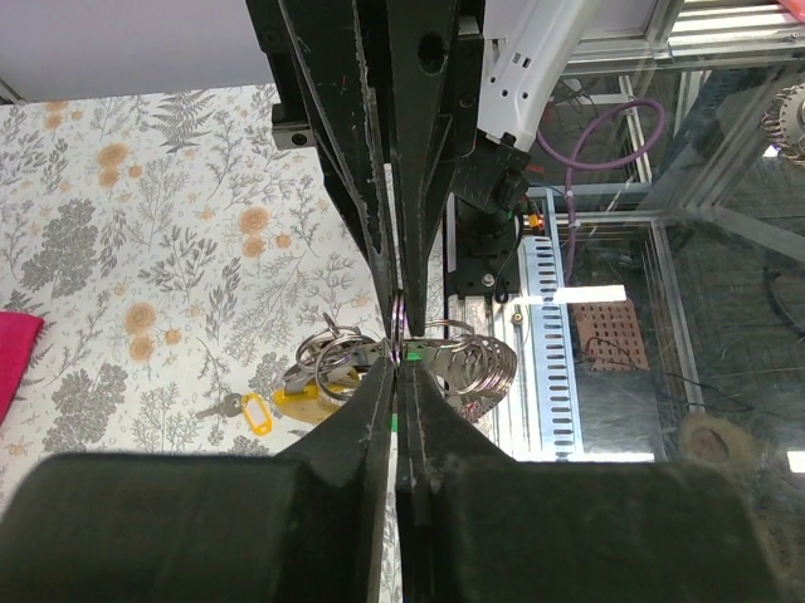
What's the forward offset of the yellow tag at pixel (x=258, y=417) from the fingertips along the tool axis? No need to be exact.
16 cm

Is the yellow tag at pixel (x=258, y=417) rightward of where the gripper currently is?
no

